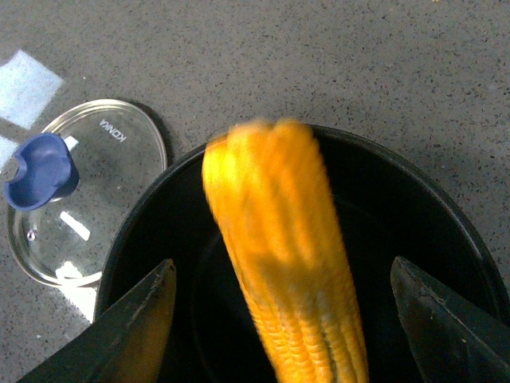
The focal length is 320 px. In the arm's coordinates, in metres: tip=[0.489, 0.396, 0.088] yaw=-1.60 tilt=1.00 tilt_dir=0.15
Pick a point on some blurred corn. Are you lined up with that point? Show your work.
Blurred corn: pixel (288, 270)
Spot straight below the gripper: (293, 282)
Offset right in the image ~ -0.002 m
Offset up in the image ~ 0.005 m
Image right, in the arm's axes = (cos(yaw), sin(yaw)) = (cos(-1.60), sin(-1.60)) = (-0.029, -1.000)
Image up, in the arm's axes = (-sin(yaw), cos(yaw)) = (1.000, -0.029)
Move = offset right * image right + offset up * image up = -0.002 * (-0.029, -1.000) + 0.005 * (1.000, -0.029) = (0.005, 0.002) m
Target = tip + move = (0.489, 0.396) + (0.005, 0.002) = (0.494, 0.398) m
Distance to move = sqrt(0.005**2 + 0.002**2) = 0.005 m
Lined up (within 0.02 m)? 0.005 < 0.02, so yes
